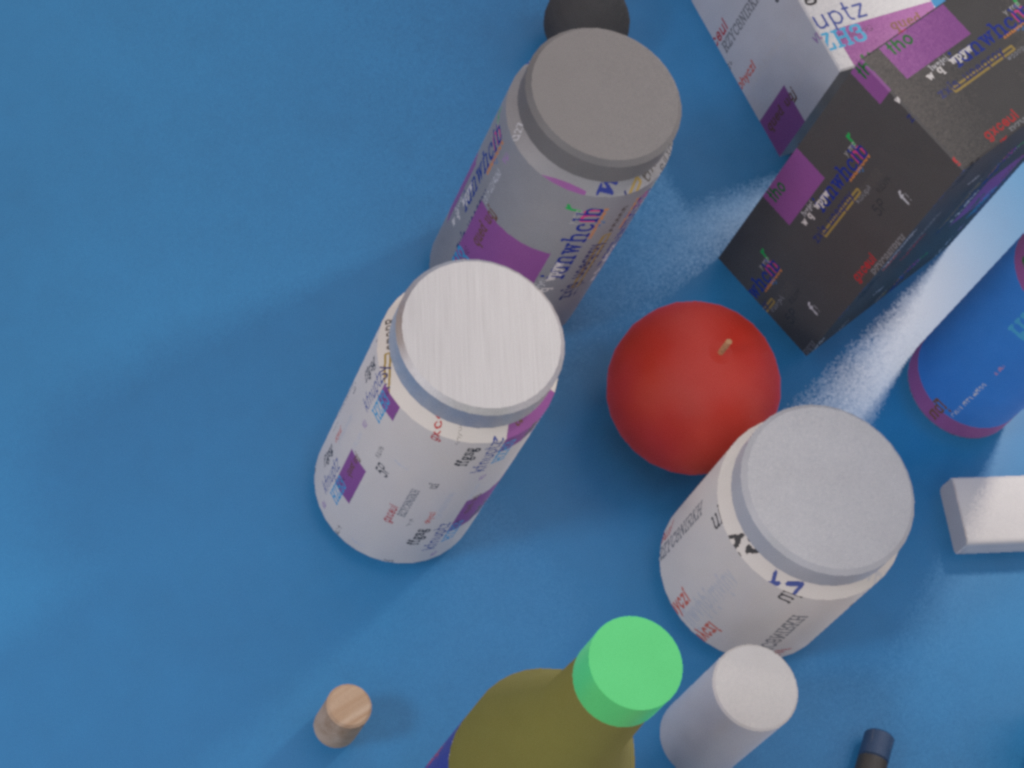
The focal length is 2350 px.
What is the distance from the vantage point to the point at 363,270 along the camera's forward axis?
3.338 feet

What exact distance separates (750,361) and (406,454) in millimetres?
173

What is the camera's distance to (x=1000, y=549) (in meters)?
1.04

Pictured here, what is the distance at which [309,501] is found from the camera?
96.3cm

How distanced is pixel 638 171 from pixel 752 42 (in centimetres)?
21.7

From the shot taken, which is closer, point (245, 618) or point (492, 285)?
point (492, 285)

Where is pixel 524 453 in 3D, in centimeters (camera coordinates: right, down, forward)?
(0.5, 3.0, 100.0)

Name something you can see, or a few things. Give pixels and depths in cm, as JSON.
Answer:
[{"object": "box", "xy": [888, 170], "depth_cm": 94.9}]

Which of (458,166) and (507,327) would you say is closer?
(507,327)

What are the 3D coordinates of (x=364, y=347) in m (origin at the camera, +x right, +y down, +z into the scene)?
(-0.063, -0.016, 1.001)

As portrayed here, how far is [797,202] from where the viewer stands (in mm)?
1004

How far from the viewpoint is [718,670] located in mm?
906

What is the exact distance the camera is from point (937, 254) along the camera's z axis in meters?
1.10

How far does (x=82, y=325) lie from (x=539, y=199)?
202mm

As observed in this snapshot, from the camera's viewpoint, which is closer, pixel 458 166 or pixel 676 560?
pixel 676 560

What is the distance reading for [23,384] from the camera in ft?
3.12

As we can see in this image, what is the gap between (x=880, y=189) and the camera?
0.96 meters

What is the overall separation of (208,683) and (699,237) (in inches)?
12.39
